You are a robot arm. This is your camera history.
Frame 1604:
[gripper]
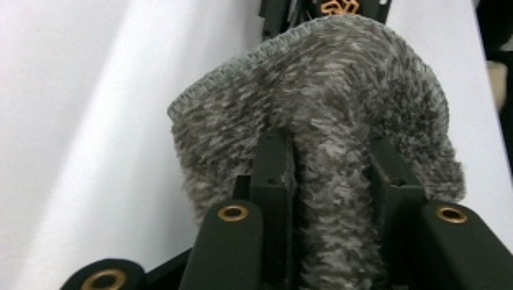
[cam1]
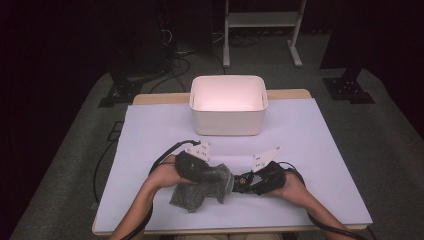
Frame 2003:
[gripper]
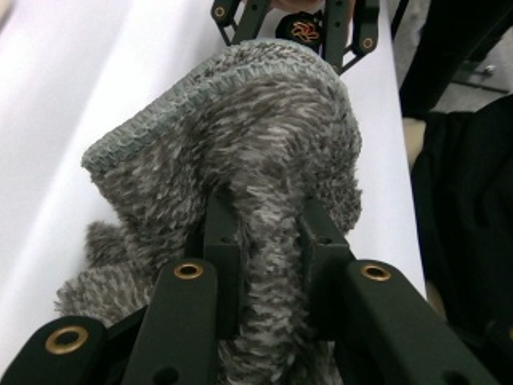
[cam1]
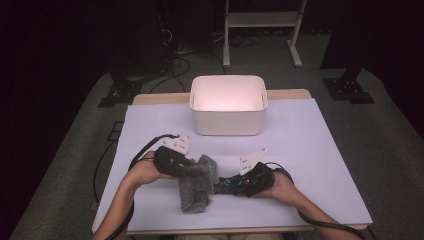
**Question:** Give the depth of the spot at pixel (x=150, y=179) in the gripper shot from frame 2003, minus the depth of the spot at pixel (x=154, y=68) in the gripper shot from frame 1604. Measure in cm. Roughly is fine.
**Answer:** -12

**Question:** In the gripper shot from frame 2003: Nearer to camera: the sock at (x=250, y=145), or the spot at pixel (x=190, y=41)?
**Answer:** sock at (x=250, y=145)

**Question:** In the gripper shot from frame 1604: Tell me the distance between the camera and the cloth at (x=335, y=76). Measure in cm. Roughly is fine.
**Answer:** 9

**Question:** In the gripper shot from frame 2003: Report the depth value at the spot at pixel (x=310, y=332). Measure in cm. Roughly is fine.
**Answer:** 8

